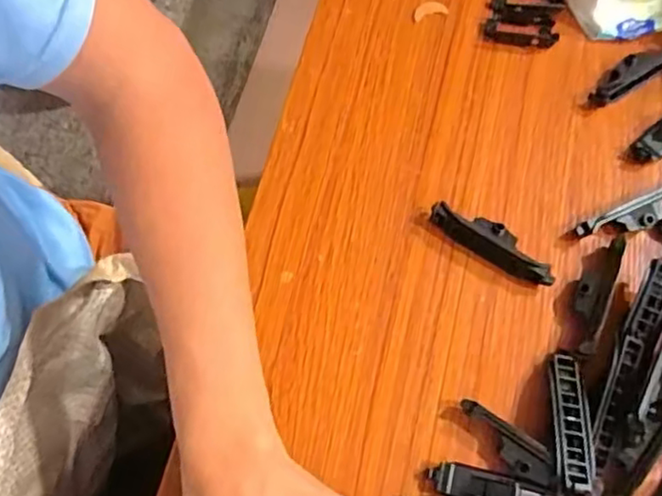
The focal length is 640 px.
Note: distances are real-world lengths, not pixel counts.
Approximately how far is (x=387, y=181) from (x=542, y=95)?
0.13 m

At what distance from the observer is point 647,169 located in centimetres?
42.1

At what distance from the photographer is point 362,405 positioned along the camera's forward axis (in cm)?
36.2

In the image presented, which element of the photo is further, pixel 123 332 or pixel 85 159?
pixel 85 159

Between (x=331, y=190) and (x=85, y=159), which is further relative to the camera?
(x=85, y=159)

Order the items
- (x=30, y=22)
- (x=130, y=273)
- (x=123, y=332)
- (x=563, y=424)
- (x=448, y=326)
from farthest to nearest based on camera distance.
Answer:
(x=123, y=332), (x=130, y=273), (x=448, y=326), (x=563, y=424), (x=30, y=22)

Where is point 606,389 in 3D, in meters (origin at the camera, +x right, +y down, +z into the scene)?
(0.149, 0.076, 0.347)

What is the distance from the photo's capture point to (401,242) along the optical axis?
40.0cm

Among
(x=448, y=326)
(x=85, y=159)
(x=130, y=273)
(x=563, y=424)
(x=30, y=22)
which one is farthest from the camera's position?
(x=85, y=159)

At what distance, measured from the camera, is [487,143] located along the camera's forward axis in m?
0.43

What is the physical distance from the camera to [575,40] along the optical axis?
45.4cm

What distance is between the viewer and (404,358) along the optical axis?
370mm

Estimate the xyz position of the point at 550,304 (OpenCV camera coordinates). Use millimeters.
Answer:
(131, 34, 384)

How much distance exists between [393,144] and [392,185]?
0.03 metres

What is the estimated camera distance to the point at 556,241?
1.311 ft

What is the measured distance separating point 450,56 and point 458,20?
0.03m

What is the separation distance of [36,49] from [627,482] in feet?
1.14

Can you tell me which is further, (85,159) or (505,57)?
(85,159)

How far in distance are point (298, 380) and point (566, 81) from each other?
275mm

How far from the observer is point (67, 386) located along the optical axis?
17.23 inches

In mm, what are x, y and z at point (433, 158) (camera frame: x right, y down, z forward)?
(68, -60, 425)

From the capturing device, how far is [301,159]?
0.42 metres

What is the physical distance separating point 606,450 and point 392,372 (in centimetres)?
12.0
